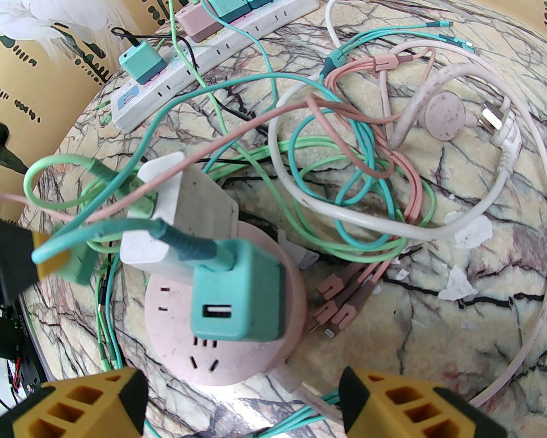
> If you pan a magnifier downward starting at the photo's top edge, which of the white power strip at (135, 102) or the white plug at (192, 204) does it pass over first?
The white power strip
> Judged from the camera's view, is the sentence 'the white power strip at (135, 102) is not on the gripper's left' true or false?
False
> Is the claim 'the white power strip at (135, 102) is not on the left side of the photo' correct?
No
